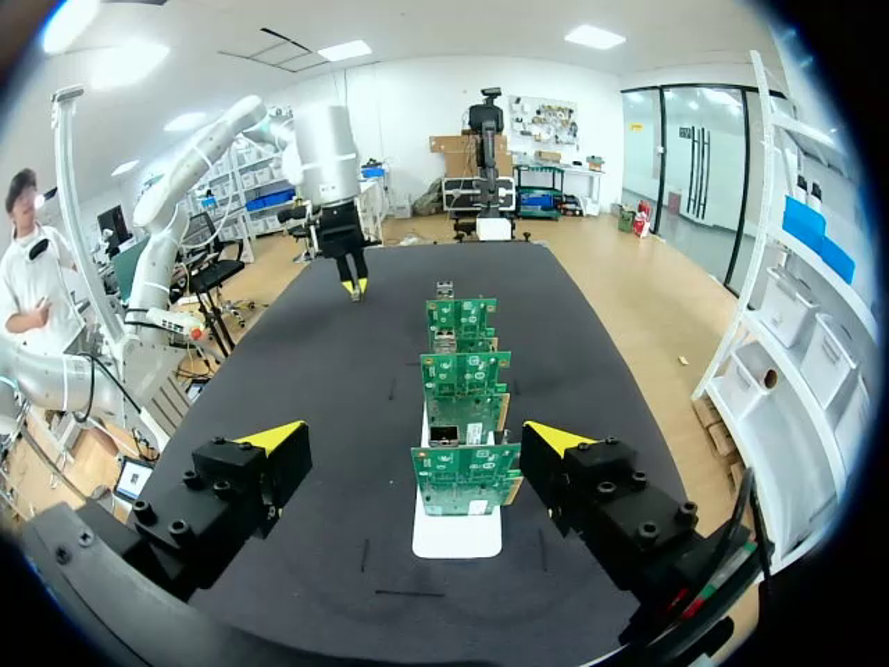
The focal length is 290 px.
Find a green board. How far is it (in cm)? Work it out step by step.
Position in the image: (459, 374)
Opposite edges: (423, 377), (498, 374)
Apparent size = √((498 − 423)² + (377 − 374)²) = 75 px
Actual size ≈ 5.7 cm
Distance = focal length × actual size / apparent size = 290 × 5.7 / 75 = 22.0 cm
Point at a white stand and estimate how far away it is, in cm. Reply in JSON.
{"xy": [439, 535], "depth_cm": 21.3}
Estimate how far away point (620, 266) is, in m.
2.25
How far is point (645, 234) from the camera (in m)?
2.94
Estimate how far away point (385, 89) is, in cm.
276.9
